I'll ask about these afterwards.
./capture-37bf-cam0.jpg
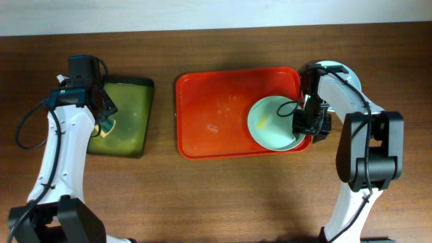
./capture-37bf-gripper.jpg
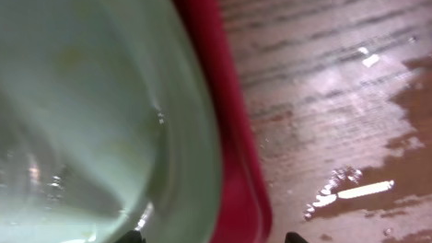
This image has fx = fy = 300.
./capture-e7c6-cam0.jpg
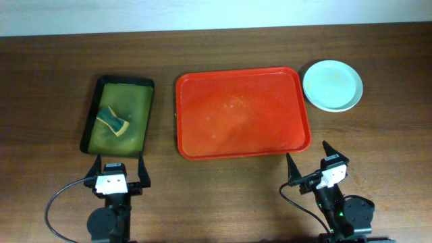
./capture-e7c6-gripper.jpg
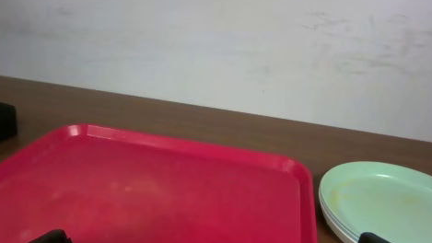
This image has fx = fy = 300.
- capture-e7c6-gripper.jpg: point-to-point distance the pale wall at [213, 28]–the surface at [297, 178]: 0.333 meters
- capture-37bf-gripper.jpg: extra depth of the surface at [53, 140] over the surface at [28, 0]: 0.021 meters
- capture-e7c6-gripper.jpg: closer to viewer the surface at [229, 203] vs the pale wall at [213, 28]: the surface at [229, 203]
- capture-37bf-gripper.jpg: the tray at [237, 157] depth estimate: 0.097 meters
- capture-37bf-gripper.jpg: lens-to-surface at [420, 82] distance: 0.088 meters
